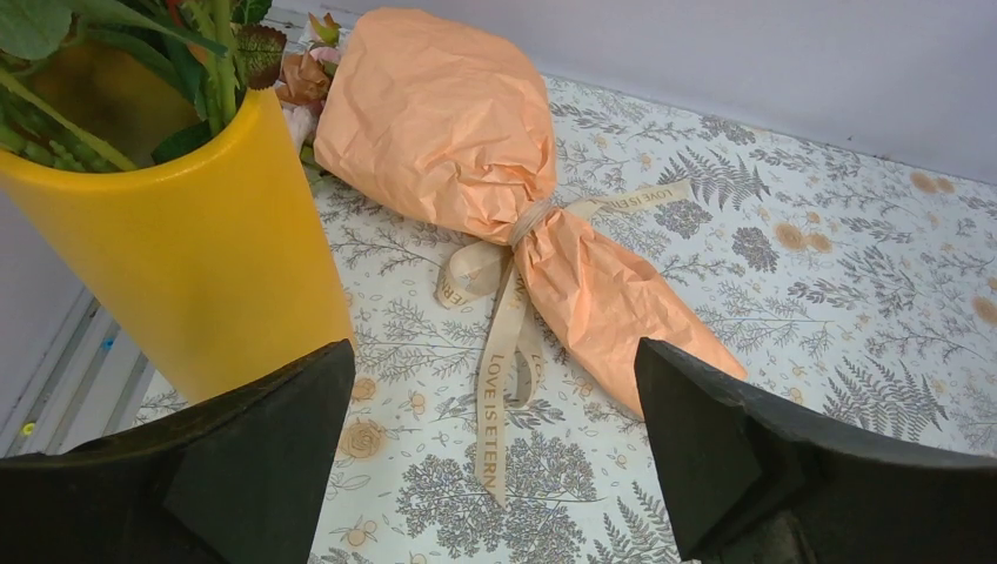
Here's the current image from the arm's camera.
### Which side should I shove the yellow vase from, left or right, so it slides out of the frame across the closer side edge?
Right

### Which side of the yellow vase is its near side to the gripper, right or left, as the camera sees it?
Right

